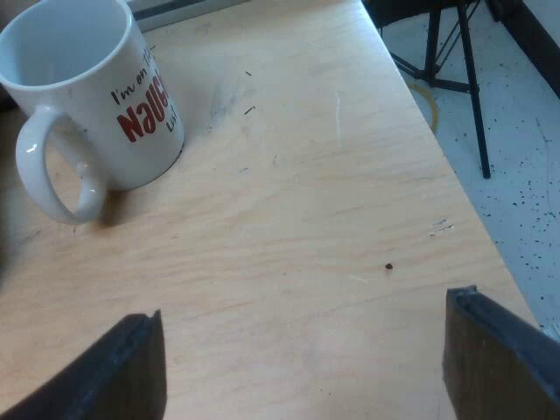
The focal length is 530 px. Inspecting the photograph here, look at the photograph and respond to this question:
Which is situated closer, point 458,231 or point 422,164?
point 458,231

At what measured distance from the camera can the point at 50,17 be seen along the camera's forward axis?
31.9cm

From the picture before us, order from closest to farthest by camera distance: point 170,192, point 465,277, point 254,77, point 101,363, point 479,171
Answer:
point 101,363
point 465,277
point 170,192
point 254,77
point 479,171

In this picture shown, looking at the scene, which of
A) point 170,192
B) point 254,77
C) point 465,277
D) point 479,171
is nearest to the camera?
point 465,277

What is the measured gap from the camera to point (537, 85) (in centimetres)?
132.3

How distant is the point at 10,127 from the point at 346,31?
0.263 m

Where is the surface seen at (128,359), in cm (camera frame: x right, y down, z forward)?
(-2.7, 2.3, 9.0)

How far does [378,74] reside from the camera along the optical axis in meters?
0.376

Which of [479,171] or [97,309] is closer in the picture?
[97,309]

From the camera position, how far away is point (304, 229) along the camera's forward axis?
31.7cm

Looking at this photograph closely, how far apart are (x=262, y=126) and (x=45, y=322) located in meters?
0.182

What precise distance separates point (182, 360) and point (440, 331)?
0.135 metres

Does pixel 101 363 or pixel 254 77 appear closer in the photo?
pixel 101 363

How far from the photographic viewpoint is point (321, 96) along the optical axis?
373 millimetres

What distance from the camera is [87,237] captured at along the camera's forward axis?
1.107 feet

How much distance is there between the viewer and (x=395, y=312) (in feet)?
0.924

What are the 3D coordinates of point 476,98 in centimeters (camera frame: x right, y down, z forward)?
(41.4, -26.7, 118.3)

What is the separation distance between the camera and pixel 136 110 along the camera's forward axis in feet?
1.014

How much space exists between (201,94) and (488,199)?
3.034ft

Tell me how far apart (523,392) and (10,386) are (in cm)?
28.8

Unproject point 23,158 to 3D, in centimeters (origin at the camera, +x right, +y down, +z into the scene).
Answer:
(-13.4, -3.1, 27.2)

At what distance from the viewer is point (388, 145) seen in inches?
13.42

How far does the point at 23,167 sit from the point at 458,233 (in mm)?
234
